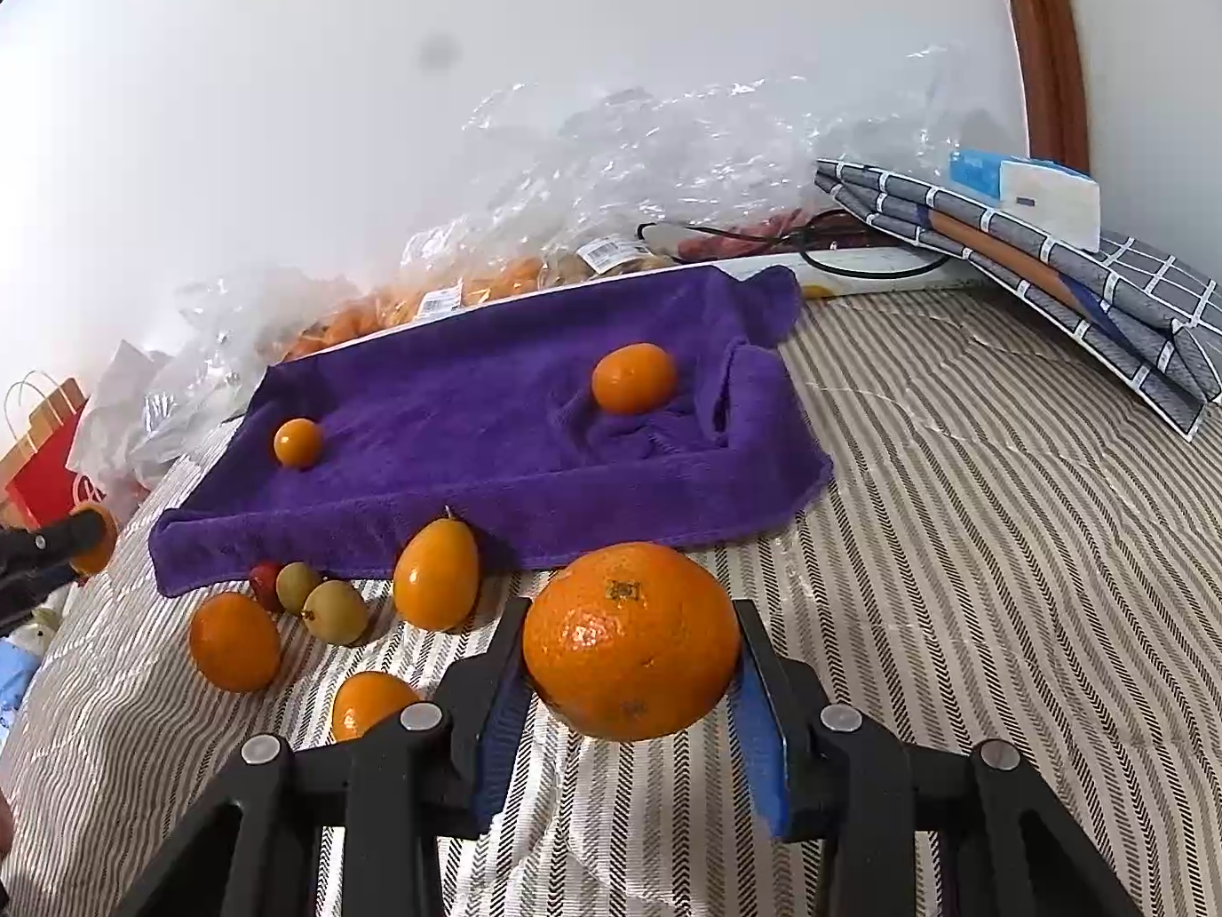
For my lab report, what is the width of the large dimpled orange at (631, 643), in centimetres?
About 3.9 centimetres.
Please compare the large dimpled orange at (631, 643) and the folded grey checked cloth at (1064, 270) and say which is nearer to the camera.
The large dimpled orange.
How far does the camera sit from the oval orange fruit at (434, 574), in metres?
About 0.180 metres.
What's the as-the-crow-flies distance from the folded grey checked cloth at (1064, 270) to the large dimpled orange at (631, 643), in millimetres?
About 289 millimetres.
